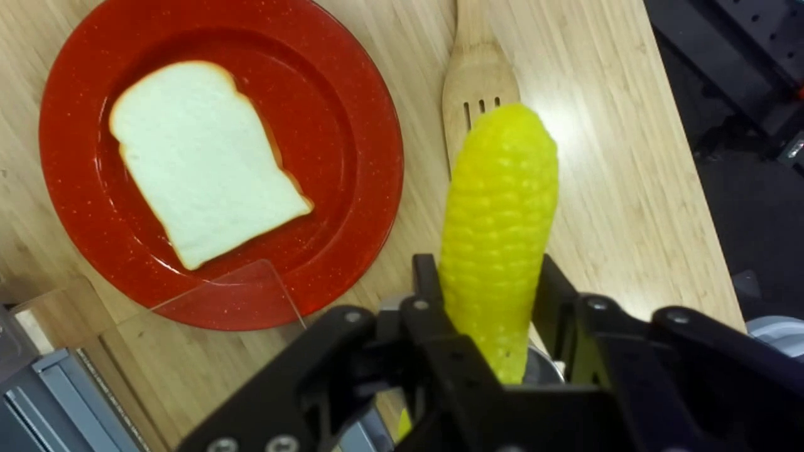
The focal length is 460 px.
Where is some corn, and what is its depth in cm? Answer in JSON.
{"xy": [499, 220], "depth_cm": 13.7}
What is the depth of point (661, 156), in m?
0.363
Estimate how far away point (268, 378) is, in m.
0.095
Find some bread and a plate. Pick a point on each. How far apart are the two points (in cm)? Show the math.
Bread: pixel (201, 157), depth ≈ 33.0 cm
Plate: pixel (317, 125), depth ≈ 34.5 cm
Gap across the image ≈ 8.5 cm
Depth gap = 34.5 - 33.0 = 1.5 cm
Total distance = √(gap across the image² + depth gap²) = √(8.5² + 1.5²) = 8.6 cm
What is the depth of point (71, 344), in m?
0.329
